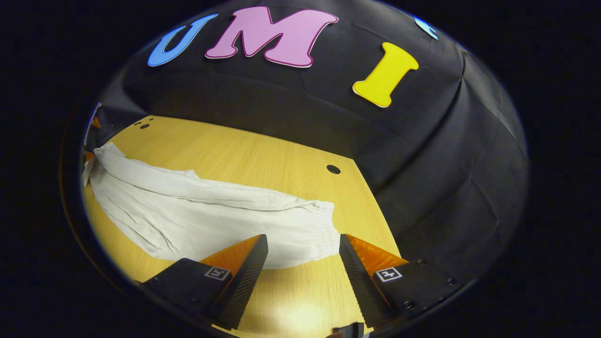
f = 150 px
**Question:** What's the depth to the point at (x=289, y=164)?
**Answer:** Looks like 19.2 inches.

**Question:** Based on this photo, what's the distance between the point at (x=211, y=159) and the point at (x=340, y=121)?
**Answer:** Roughly 18.4 inches.

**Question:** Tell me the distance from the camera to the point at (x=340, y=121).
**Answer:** It's about 20.8 inches away.

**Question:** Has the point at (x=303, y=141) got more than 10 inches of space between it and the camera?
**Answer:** yes

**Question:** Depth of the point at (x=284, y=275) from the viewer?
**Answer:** The point at (x=284, y=275) sits about 7.0 inches away.

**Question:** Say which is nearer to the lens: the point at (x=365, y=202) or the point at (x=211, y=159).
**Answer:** The point at (x=211, y=159).

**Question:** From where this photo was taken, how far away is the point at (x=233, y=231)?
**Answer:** About 8.7 inches.

